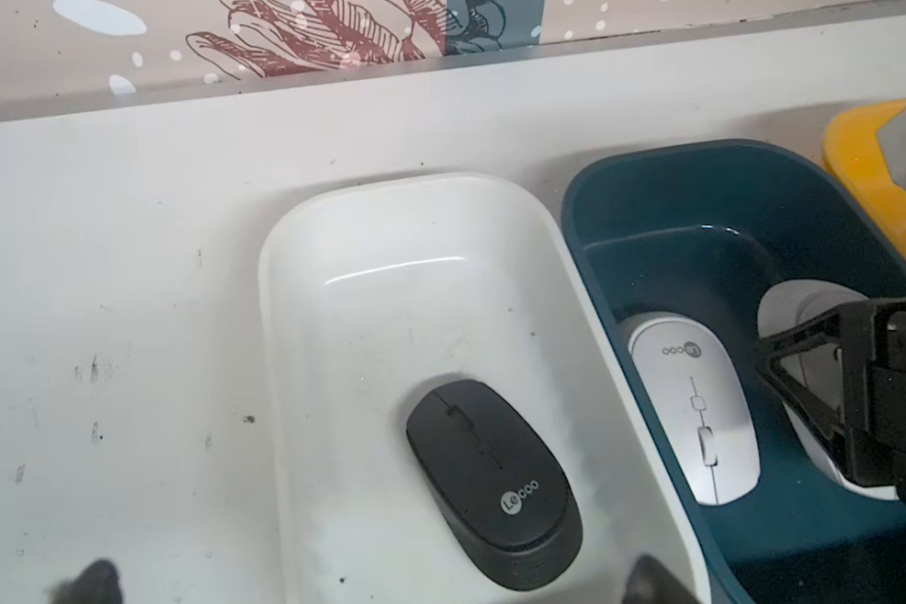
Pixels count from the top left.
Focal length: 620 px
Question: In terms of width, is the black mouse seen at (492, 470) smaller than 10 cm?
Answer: Yes

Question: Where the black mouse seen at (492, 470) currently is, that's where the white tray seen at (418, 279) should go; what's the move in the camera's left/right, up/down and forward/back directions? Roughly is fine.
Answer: Right: 3 cm, down: 8 cm, back: 10 cm

